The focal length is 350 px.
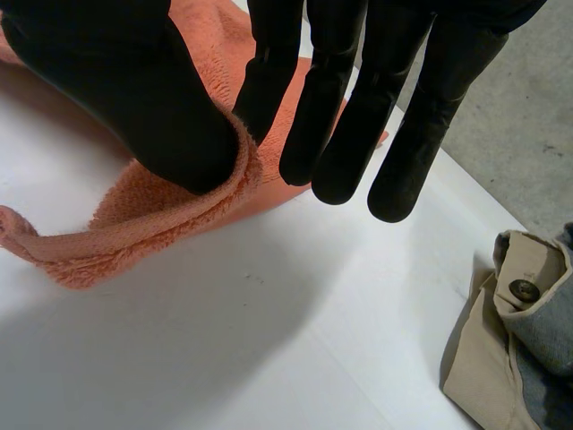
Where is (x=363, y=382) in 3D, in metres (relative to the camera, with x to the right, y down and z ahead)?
(0.039, 0.082, 0.169)

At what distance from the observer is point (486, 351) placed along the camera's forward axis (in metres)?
0.213

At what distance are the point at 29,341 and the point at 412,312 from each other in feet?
0.662

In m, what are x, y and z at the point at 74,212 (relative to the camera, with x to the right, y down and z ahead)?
(-0.087, 0.000, 0.146)

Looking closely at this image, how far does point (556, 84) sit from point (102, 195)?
626 mm

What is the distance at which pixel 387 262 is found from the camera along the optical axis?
0.250 m

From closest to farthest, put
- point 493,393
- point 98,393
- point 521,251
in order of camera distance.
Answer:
point 98,393, point 493,393, point 521,251

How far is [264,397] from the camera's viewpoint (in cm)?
13.7

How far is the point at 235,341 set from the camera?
14.6cm

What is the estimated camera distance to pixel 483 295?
262mm

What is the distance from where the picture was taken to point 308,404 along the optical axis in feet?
0.479

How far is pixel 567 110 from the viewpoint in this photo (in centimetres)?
51.5

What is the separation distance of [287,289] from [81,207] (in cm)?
10.3

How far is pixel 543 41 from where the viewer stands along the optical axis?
0.508 metres

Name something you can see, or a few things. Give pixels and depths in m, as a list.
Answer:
- beige garment (511, 349): 0.222 m

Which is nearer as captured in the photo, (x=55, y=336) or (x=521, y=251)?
(x=55, y=336)

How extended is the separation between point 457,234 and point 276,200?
23.4 centimetres

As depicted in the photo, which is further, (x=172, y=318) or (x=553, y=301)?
(x=553, y=301)
